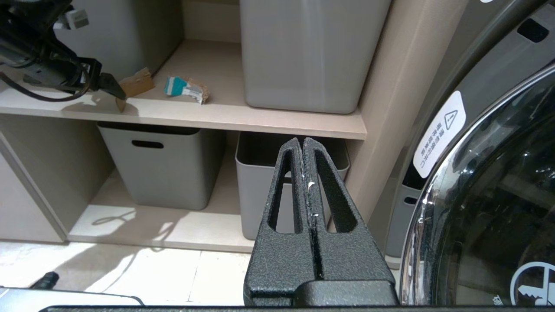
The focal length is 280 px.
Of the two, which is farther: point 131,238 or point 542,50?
point 131,238

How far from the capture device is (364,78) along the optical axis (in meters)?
0.564

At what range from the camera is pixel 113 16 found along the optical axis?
529 mm

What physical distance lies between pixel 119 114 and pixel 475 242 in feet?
1.971

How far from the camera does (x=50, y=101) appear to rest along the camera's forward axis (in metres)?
0.511

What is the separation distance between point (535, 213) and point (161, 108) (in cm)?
59.1

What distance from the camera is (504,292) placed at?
0.228m

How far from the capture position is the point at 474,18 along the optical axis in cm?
28.1

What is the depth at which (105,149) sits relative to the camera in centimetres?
93.2

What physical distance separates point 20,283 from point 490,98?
3.426ft

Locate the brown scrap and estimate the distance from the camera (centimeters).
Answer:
(135, 83), 60.2 centimeters

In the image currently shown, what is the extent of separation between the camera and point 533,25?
0.225m

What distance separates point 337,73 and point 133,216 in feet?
2.402

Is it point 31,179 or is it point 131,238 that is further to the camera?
point 131,238

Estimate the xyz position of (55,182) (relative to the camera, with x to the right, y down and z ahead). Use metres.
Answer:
(-0.585, 0.064, 0.726)

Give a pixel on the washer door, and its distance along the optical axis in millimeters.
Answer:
(490,207), 251 millimeters

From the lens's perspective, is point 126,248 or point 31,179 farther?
point 126,248

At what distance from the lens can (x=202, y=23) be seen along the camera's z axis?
83.9cm

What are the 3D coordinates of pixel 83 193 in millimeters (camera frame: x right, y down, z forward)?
(-589, 108, 838)
